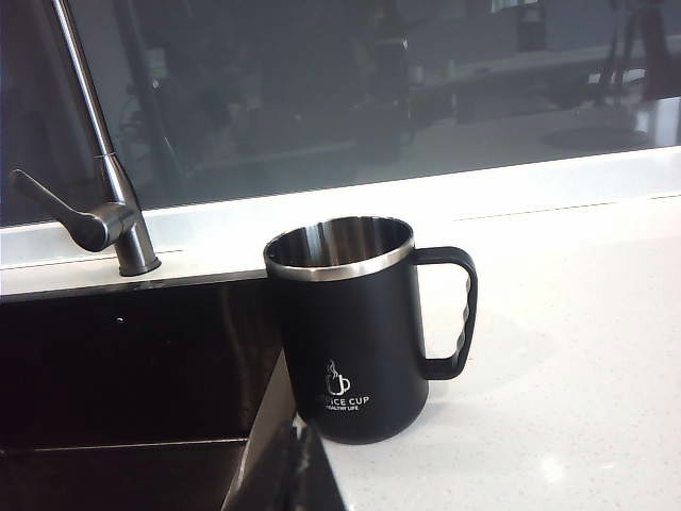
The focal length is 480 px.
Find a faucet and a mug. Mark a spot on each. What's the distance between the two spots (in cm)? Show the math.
Faucet: pixel (114, 223), depth: about 53.4 cm
Mug: pixel (342, 274), depth: about 23.5 cm
Gap in the image plane: about 25.6 cm
Depth gap = 53.4 - 23.5 = 29.9 cm
Distance = sqrt(gap in the image plane^2 + depth gap^2) = sqrt(25.6^2 + 29.9^2) = 39.4 cm
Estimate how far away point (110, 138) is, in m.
0.557
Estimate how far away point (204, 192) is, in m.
0.637
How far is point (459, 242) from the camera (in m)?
0.540
